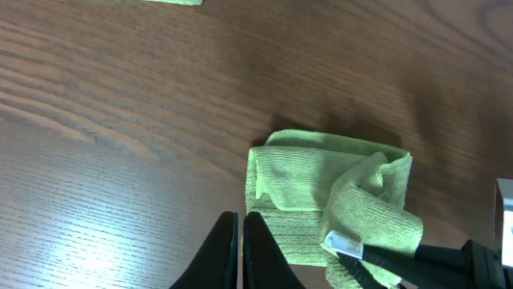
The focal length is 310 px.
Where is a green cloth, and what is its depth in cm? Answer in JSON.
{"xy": [327, 179], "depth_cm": 28.8}
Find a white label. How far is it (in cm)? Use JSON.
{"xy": [338, 241], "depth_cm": 23.1}
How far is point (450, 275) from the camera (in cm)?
18.8
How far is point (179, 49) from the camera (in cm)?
29.0
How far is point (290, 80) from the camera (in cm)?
30.7
